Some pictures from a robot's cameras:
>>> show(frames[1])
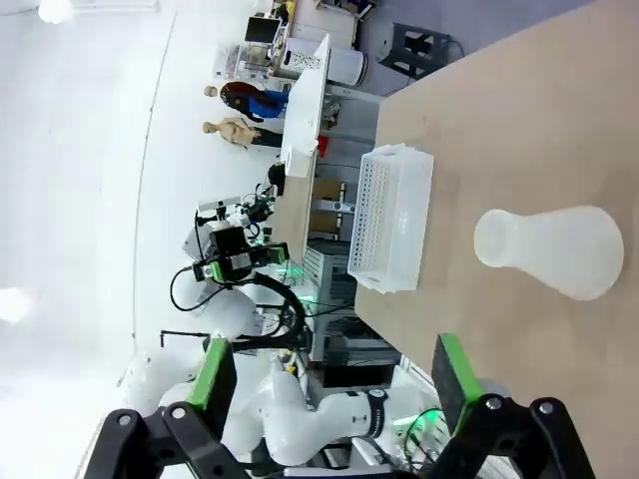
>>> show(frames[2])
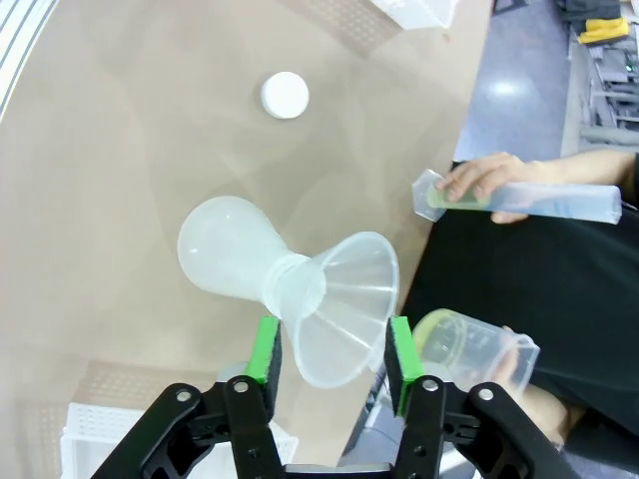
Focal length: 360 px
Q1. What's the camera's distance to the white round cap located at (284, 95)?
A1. ~0.37 m.

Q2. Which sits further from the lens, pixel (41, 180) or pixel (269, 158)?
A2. Pixel (269, 158).

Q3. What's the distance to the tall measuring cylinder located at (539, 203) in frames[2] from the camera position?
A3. ~0.32 m.

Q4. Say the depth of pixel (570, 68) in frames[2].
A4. ~3.06 m.

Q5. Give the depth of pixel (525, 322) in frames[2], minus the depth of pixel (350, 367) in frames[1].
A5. -1.69 m.

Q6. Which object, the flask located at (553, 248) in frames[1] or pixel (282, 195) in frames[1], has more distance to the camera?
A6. Pixel (282, 195) in frames[1].

